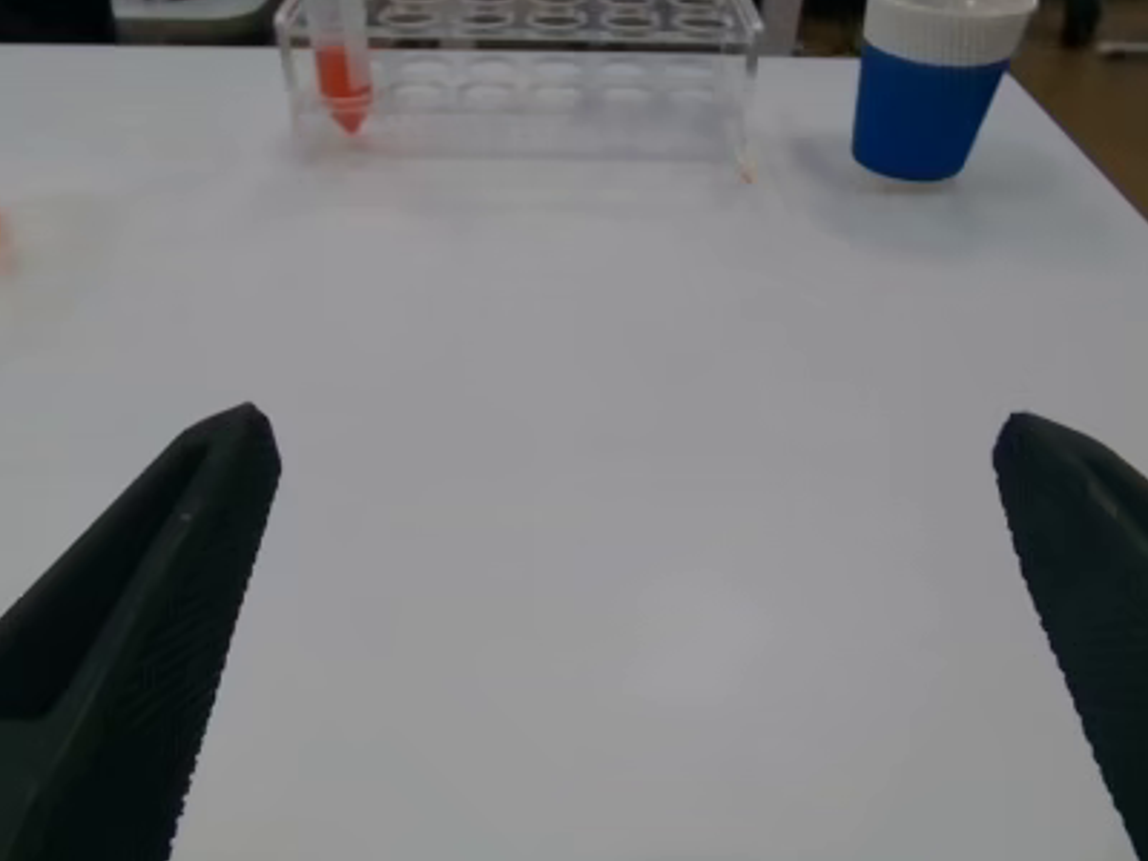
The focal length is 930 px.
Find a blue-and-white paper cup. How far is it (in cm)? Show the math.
Location: (939, 38)
Endpoints: (863, 68), (997, 80)
Span in pixels = √((997 − 863)² + (80 − 68)²) = 135 px
Real span ≈ 6.2 cm
Distance = focal length × real span / span in pixels = 930 × 6.2 / 135 = 42.7 cm
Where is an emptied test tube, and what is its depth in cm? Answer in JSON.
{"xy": [328, 10], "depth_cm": 45.3}
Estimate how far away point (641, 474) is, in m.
0.328
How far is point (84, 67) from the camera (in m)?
0.599
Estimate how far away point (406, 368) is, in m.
0.371
